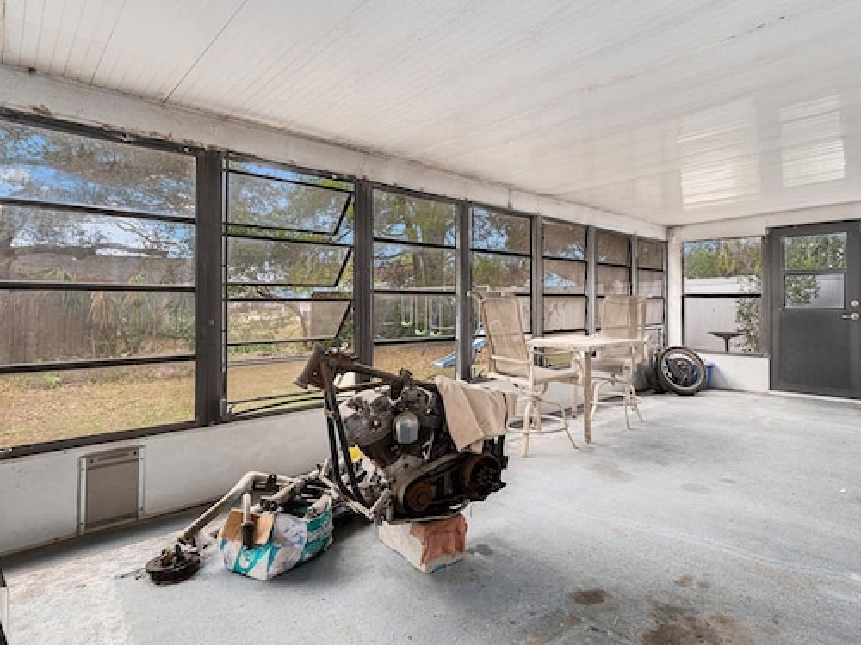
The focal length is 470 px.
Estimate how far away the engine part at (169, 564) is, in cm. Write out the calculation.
Edges: (148, 578), (199, 551)
Physical span ≈ 25.7 cm
Span in pixels = √((199 − 148)² + (578 − 551)²) = 58 px
Distance = focal length × physical span ÷ span in pixels = 470 × 25.7 ÷ 58 = 208.3 cm
